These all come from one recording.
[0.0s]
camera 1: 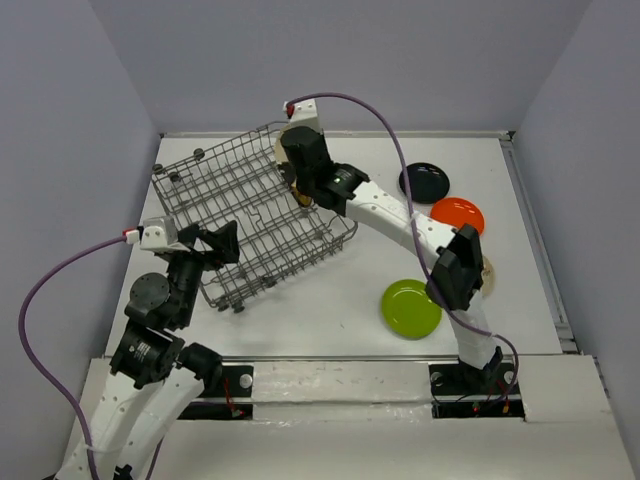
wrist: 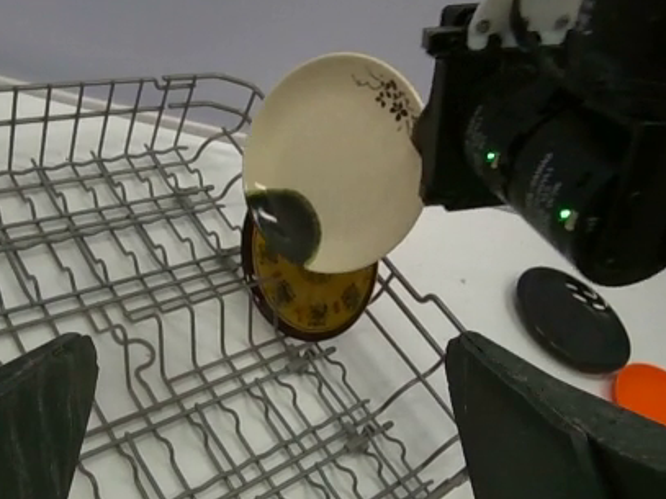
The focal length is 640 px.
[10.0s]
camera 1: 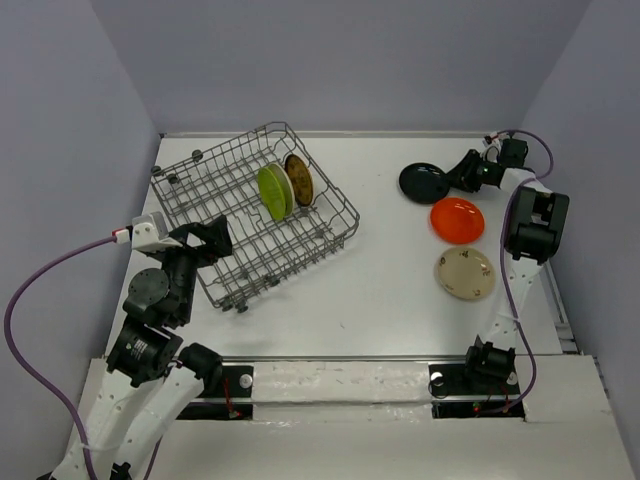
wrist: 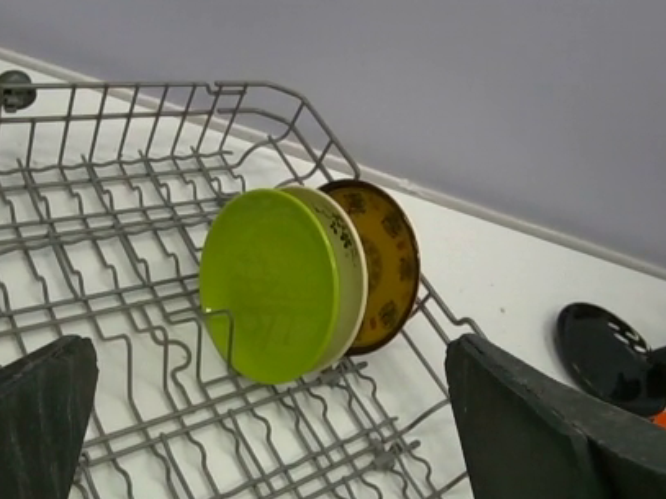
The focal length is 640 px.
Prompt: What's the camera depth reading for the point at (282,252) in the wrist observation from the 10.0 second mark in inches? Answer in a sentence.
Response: The depth is 18.7 inches.

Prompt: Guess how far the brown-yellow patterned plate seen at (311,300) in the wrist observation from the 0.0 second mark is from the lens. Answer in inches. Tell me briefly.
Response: Around 21.5 inches.

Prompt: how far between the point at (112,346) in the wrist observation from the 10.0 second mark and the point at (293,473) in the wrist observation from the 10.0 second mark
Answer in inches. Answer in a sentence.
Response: It comes to 6.6 inches.

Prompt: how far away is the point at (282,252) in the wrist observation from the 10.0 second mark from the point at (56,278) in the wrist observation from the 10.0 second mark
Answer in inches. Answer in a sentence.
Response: That's roughly 7.3 inches.

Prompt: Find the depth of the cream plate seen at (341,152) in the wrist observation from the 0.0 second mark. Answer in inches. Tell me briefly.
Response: Around 18.0 inches.

